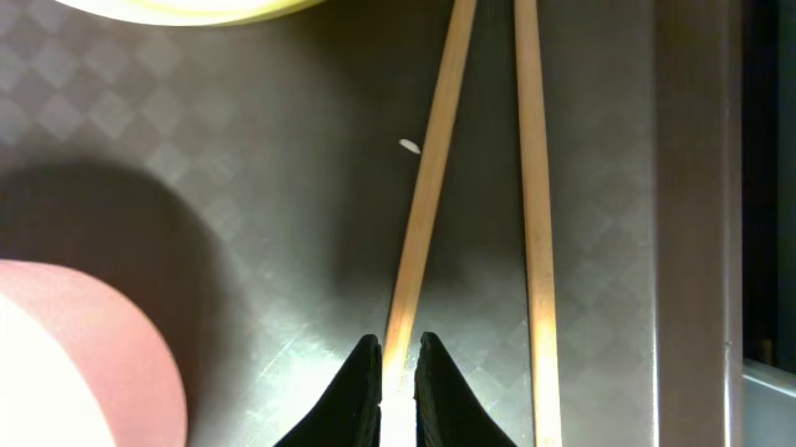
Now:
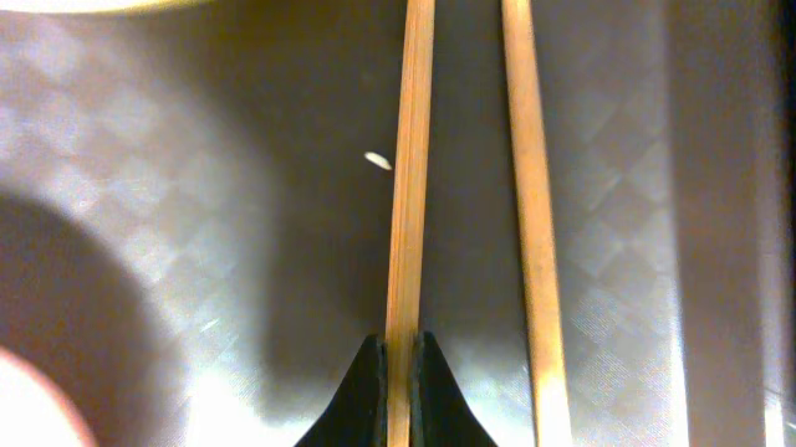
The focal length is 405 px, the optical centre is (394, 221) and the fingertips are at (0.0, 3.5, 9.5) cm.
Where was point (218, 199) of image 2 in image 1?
[280, 176]
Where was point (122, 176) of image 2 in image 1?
[208, 154]
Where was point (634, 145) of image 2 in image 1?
[625, 141]
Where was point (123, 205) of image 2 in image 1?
[207, 177]
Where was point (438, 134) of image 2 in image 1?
[461, 127]
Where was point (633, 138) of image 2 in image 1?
[624, 134]
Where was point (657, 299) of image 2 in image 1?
[639, 272]
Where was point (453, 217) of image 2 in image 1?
[469, 196]
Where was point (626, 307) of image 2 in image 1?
[612, 276]
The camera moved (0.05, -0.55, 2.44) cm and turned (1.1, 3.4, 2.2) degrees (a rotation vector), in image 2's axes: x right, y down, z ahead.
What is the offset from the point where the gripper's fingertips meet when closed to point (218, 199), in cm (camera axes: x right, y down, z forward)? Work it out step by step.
Match in image 1: (280, 176)
Lens distortion: small
With the camera's turn undone = (280, 176) rotated by (-1.1, -3.4, -2.2) degrees = (252, 188)
Disparity in x = 252 - 218 = 34 px
Pixels from centre = 252 - 394 = -142 px
Depth = (focal length · move right - pixels from centre · move ahead) / disparity = (405 · 0.05 - (-142) · 2.44) / 34 = (20.25 - (-346.48)) / 34 = 366.73 / 34 = 10.8 cm
Right of the camera = (x - centre x) · depth / focal length = (218 - 394) · 10.8 / 405 = -4.7 cm
Down from the camera = (y - centre y) · depth / focal length = (199 - 221) · 10.8 / 405 = -0.6 cm
Offset = (right, down, depth) - fingertips = (-4.7, -0.6, 10.8) - (0.0, 3.5, 9.5) = (-4.7, -4.1, 1.3) cm
Would the fingertips close on that exact spot? no
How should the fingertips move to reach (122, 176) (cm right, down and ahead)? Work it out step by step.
Match in image 1: (208, 154)
Lens distortion: small
With the camera's turn undone = (208, 154) rotated by (-1.1, -3.4, -2.2) degrees = (176, 168)
Disparity in x = 176 - 122 = 54 px
Pixels from centre = 176 - 394 = -218 px
Depth = (focal length · move right - pixels from centre · move ahead) / disparity = (405 · 0.05 - (-218) · 2.44) / 54 = (20.25 - (-531.92)) / 54 = 552.17 / 54 = 10.2 cm
Right of the camera = (x - centre x) · depth / focal length = (122 - 394) · 10.2 / 405 = -6.9 cm
Down from the camera = (y - centre y) · depth / focal length = (176 - 221) · 10.2 / 405 = -1.1 cm
Offset = (right, down, depth) - fingertips = (-6.9, -1.1, 10.2) - (0.0, 3.5, 9.5) = (-6.9, -4.6, 0.7) cm
Would the fingertips close on that exact spot? no
